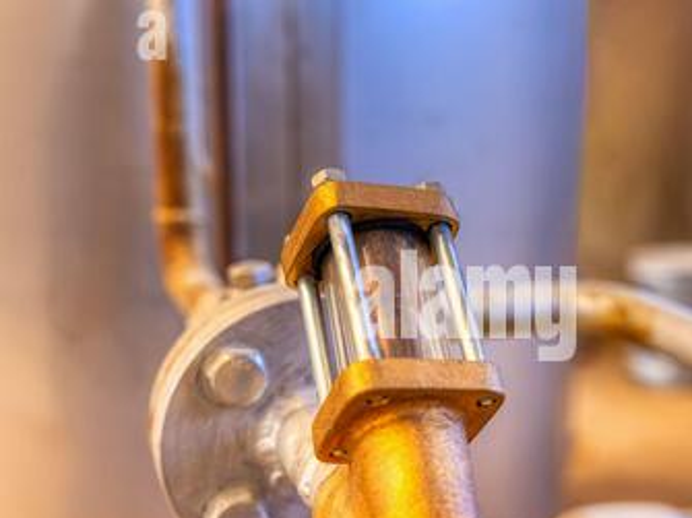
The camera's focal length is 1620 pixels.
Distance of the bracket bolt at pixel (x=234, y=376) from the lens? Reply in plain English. The bracket bolt at pixel (x=234, y=376) sits about 730 millimeters away.
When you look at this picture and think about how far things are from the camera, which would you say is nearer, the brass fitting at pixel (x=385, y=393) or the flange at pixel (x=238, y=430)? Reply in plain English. The nearer one is the brass fitting.
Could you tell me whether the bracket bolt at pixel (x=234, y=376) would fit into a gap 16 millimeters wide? No.
